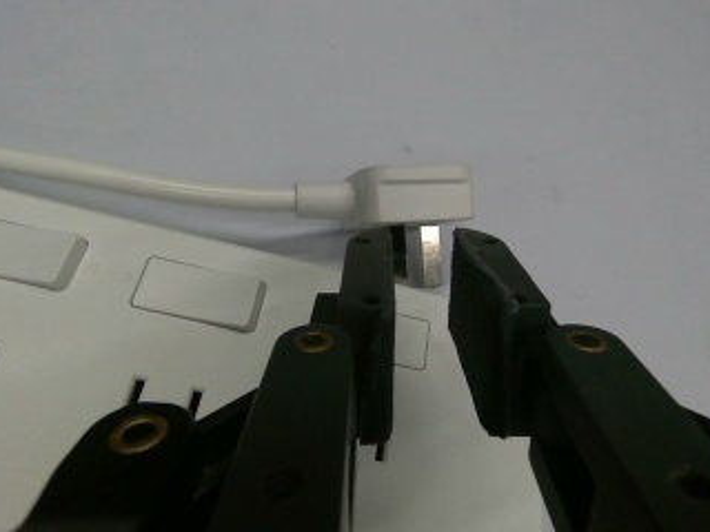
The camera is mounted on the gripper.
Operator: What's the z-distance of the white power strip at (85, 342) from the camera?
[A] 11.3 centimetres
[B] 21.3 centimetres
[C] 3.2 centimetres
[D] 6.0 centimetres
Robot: A
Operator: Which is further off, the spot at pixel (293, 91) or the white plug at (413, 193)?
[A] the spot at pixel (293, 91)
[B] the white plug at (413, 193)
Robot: A
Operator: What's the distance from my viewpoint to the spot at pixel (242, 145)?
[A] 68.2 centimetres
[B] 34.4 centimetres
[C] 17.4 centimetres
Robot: C
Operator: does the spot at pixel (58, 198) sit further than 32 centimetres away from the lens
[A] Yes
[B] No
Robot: B
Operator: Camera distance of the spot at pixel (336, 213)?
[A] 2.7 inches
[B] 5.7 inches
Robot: B
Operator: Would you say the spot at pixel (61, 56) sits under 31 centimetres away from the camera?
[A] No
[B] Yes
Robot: B
